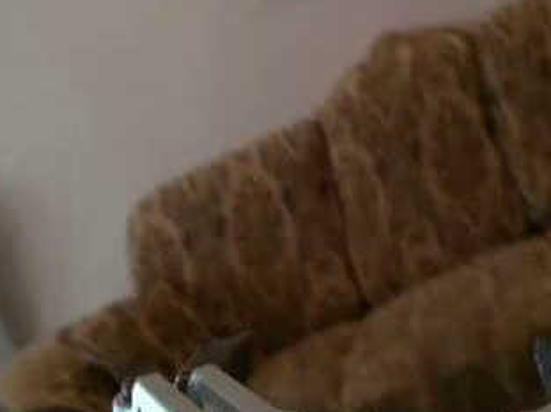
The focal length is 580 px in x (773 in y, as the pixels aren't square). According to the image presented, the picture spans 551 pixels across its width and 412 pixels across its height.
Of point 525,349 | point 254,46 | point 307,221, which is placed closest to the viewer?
point 525,349

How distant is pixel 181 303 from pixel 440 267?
0.777 m

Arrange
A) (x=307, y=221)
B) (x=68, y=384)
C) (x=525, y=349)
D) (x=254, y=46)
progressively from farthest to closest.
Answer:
(x=254, y=46)
(x=307, y=221)
(x=68, y=384)
(x=525, y=349)

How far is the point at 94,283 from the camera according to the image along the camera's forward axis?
7.985ft

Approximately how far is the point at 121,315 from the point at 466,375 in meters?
0.929

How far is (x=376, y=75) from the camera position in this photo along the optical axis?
181.7 cm

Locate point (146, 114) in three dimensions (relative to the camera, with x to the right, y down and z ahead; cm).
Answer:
(-48.8, -27.0, 230.0)

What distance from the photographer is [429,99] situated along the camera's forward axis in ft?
5.677

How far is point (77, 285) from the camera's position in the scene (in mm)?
2458

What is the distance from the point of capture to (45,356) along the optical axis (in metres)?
1.949

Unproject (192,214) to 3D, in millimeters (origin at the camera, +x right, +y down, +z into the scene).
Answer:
(-266, 19, 1961)

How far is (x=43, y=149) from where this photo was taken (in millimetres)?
2436

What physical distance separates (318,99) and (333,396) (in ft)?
3.382

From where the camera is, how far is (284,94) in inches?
84.57

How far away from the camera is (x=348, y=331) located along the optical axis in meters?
1.662

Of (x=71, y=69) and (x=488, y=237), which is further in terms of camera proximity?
(x=71, y=69)

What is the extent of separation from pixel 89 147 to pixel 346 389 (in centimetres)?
147.8

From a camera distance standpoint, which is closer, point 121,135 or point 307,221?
point 307,221

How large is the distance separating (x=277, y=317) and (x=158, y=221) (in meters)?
0.481

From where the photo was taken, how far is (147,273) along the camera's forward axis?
199.8 cm

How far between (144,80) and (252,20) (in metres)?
0.462

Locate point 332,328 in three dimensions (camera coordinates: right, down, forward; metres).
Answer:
(0.174, 0.272, 1.736)

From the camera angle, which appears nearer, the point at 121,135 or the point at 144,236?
the point at 144,236
